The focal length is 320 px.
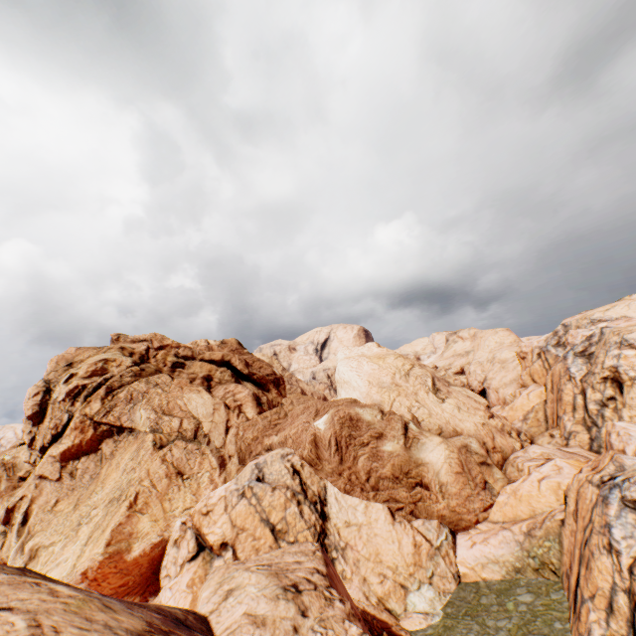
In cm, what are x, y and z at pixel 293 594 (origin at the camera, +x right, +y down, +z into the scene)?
(-53, 602, 691)

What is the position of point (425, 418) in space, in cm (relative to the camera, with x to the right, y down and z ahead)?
(1177, 1101, 3472)

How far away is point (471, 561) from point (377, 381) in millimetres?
19492

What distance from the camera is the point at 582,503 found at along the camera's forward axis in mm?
18188

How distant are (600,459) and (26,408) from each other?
161 ft

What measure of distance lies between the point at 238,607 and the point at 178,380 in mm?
34724

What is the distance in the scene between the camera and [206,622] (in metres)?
6.57

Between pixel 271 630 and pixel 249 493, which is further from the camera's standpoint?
pixel 249 493

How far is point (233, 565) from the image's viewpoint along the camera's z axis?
28.0 feet

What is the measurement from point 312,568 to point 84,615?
20.1ft

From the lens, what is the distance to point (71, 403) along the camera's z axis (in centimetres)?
3234

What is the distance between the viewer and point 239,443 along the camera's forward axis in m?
35.1

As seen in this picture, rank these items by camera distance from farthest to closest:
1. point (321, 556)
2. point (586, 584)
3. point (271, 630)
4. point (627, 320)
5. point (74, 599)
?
point (627, 320) > point (586, 584) > point (321, 556) > point (271, 630) > point (74, 599)

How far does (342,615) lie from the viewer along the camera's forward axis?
662cm

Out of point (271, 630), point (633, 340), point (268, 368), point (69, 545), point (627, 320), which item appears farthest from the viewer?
point (268, 368)

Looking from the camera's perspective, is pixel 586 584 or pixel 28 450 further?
pixel 28 450

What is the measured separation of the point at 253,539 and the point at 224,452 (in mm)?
11871

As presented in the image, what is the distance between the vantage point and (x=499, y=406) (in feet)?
200

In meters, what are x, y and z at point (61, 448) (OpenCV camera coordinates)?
(-24.34, 12.38, 30.12)

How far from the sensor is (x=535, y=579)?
20.8 meters

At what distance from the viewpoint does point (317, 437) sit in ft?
95.4

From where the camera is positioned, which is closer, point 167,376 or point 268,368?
point 167,376

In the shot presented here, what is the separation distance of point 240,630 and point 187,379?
35843 mm
